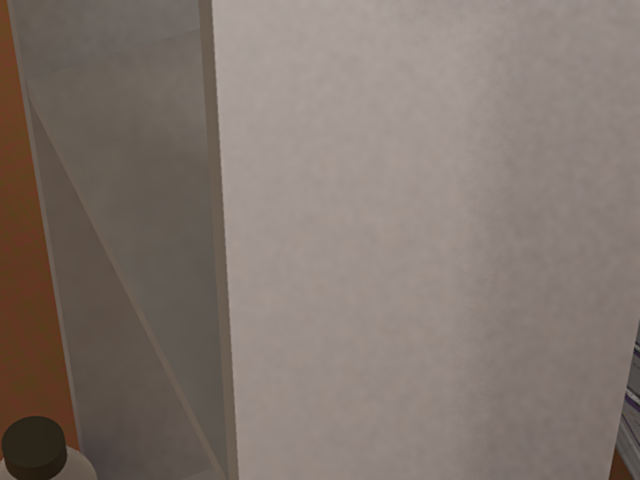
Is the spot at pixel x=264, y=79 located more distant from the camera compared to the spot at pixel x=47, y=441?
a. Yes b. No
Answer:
b.
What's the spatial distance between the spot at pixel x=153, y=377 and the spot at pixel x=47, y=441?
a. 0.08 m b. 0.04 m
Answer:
a.
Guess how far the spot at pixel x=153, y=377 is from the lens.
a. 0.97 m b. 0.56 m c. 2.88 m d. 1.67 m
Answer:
a.
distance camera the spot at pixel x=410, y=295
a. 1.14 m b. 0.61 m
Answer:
b.
